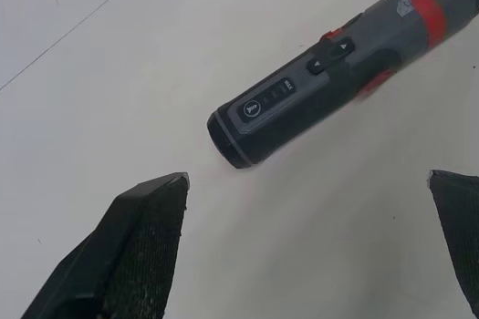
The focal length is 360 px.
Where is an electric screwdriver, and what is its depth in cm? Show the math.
Pixel: (359, 54)
Edge pixels: (348, 21), (386, 78)
Size in pixels = √((386 - 348)² + (78 - 21)²) = 69 px
Real size ≈ 3.2 cm
Distance = focal length · real size / size in pixels = 360 · 3.2 / 69 = 16.7 cm
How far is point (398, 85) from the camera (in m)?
0.184
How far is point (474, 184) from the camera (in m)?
0.083
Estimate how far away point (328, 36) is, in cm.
16.7
